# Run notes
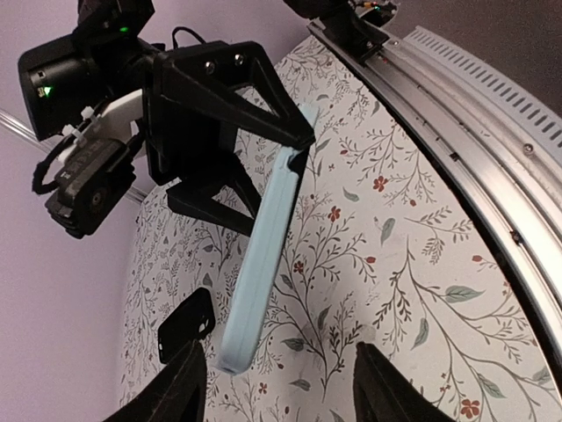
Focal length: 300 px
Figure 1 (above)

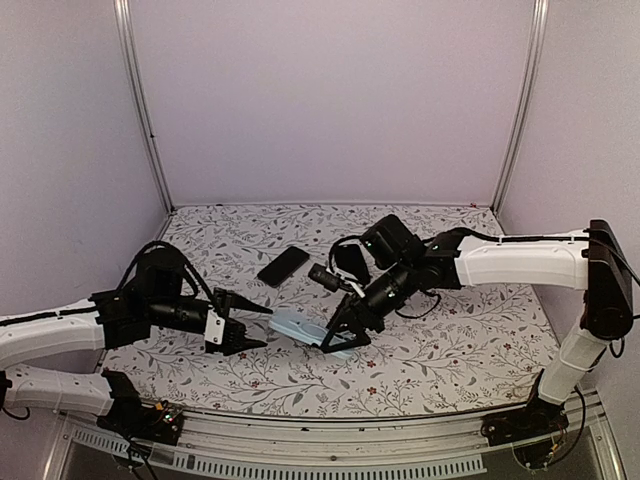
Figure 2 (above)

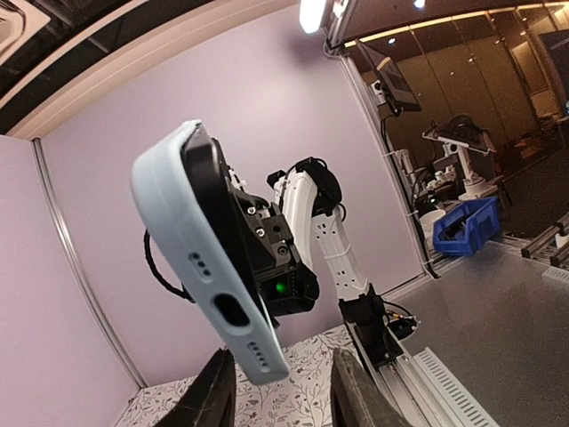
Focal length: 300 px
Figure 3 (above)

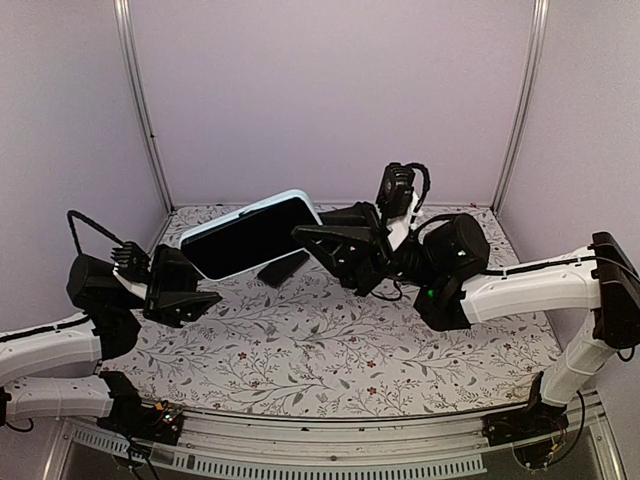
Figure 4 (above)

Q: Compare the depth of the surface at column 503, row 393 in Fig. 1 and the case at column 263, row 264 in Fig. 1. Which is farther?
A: surface at column 503, row 393 in Fig. 1
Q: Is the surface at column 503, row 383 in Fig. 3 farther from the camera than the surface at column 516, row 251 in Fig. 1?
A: yes
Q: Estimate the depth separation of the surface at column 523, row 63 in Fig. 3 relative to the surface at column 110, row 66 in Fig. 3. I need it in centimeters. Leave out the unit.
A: 96.3
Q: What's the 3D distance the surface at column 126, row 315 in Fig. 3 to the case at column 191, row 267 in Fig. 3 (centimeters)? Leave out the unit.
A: 99.1
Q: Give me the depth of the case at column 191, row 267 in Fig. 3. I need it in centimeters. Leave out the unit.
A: 5.8
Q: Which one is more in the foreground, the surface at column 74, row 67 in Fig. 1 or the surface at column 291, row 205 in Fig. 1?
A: surface at column 291, row 205 in Fig. 1
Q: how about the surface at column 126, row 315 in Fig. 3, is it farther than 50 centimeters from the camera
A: yes
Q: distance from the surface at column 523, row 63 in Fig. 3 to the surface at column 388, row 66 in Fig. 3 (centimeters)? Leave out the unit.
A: 438.4
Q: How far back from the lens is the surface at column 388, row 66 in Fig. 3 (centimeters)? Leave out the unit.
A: 75.3
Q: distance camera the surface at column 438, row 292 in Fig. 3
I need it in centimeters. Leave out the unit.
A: 70.9
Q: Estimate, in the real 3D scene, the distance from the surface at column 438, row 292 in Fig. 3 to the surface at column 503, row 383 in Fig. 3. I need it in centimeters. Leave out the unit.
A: 38.7
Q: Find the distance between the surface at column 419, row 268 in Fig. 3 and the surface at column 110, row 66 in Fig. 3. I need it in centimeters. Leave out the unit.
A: 271.5
